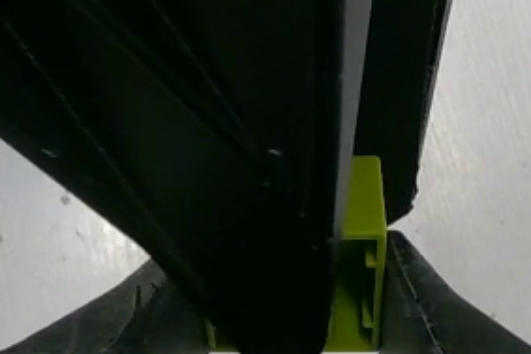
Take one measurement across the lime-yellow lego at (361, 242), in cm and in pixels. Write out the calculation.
Physical size ≈ 3.7 cm
Opposite edges: (351, 351), (369, 157)
Apparent size = sqrt((369 - 351)^2 + (351 - 157)^2) = 195 px
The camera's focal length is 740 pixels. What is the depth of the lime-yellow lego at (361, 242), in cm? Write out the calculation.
Distance from the camera = focal length * physical size / apparent size = 740 * 3.7 / 195 = 14.0 cm
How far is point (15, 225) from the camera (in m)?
0.375
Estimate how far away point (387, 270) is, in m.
0.124
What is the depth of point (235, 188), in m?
0.099
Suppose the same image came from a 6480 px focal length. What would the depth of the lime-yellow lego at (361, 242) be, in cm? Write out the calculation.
Distance from the camera = focal length * physical size / apparent size = 6480 * 3.7 / 195 = 123.0 cm
